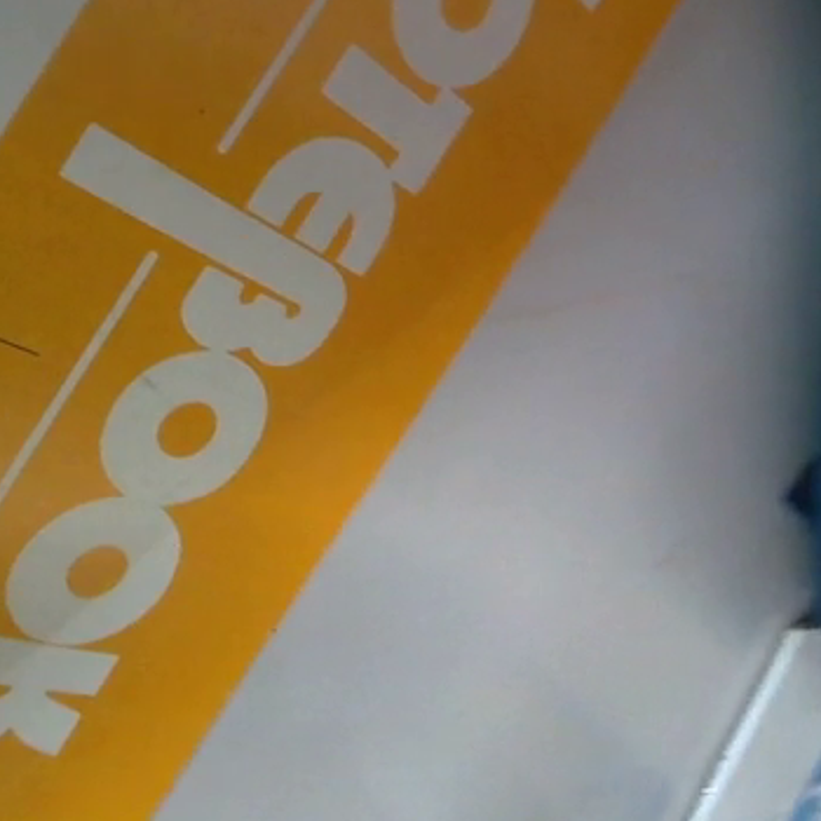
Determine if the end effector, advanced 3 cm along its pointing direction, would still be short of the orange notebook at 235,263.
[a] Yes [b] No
[b]
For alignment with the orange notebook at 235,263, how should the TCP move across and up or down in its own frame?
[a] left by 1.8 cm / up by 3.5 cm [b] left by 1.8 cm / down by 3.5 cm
[a]
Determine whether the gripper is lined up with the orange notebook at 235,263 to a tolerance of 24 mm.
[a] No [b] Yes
[a]
